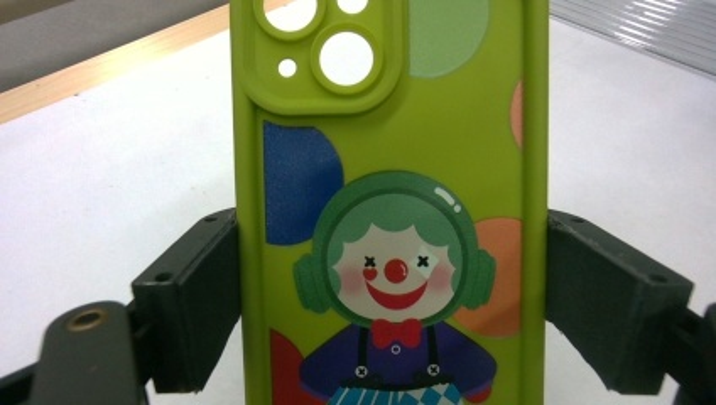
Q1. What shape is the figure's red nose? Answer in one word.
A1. Round.

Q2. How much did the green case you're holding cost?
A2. I can't tell its price from the photo.

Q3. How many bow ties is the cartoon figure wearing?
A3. Just one.

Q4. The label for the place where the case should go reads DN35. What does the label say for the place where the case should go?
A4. The label says DN35.

Q5. Let me know the depth of the clown at column 390, row 279. A rough figure will do.
A5. about 8 centimeters

